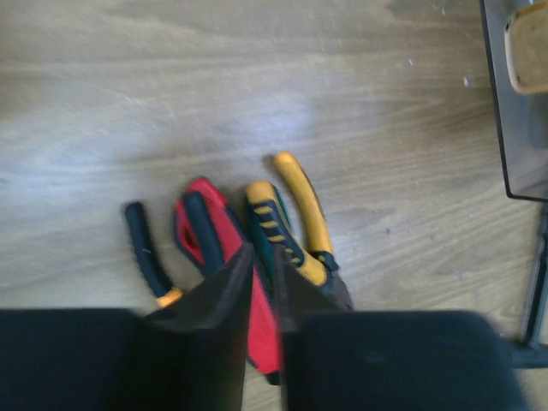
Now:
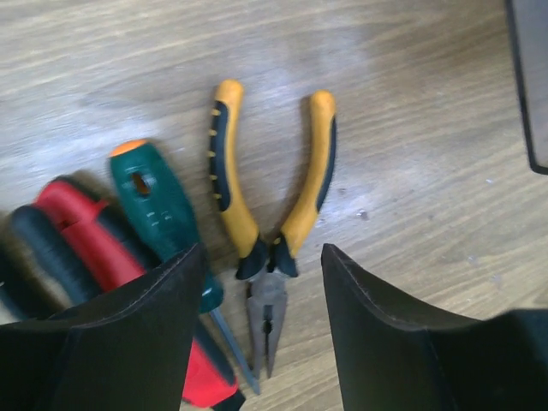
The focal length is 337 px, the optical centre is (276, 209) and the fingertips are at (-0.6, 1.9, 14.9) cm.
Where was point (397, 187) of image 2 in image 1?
[410, 213]
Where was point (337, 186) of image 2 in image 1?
[372, 207]
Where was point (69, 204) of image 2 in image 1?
[212, 195]
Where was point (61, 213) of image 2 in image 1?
[209, 199]
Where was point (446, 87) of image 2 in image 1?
[445, 147]
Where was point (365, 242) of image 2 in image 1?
[387, 251]
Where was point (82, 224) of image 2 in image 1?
[219, 210]
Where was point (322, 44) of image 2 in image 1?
[361, 111]
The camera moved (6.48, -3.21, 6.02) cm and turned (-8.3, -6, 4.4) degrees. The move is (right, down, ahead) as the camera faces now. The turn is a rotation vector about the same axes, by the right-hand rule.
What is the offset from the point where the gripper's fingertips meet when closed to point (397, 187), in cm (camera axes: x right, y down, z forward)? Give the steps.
Match in image 1: (410, 213)
Lens distortion: small
With the camera's turn undone = (410, 213) rotated by (8.3, 6, -4.4) degrees = (453, 150)
Disparity in x = 453 - 397 = 56 px
Pixels from centre = 453 - 276 = 177 px
Depth = (focal length * move right - pixels from centre * move ahead) / disparity = (337 * 6.48 - 177 * 6.02) / 56 = (2183.76 - 1065.54) / 56 = 1118.22 / 56 = 20.0 cm
Right of the camera = (x - centre x) * depth / focal length = (397 - 276) * 20.0 / 337 = 7.2 cm
Down from the camera = (y - centre y) * depth / focal length = (187 - 209) * 20.0 / 337 = -1.3 cm
From the fingertips = (right, down, depth) - fingertips = (7.2, -1.3, 20.0) - (-0.6, 1.9, 14.9) = (7.8, -3.2, 5.1) cm
Between the fingers? no
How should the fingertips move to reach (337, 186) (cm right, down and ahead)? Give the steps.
Match in image 1: (372, 207)
Lens distortion: small
With the camera's turn undone = (372, 207) rotated by (8.3, 6, -4.4) degrees = (411, 148)
Disparity in x = 411 - 337 = 74 px
Pixels from centre = 411 - 276 = 135 px
Depth = (focal length * move right - pixels from centre * move ahead) / disparity = (337 * 6.48 - 135 * 6.02) / 74 = (2183.76 - 812.7) / 74 = 1371.06 / 74 = 18.5 cm
Right of the camera = (x - centre x) * depth / focal length = (337 - 276) * 18.5 / 337 = 3.3 cm
Down from the camera = (y - centre y) * depth / focal length = (186 - 209) * 18.5 / 337 = -1.3 cm
From the fingertips = (right, down, depth) - fingertips = (3.3, -1.3, 18.5) - (-0.6, 1.9, 14.9) = (3.9, -3.2, 3.6) cm
Between the fingers? no
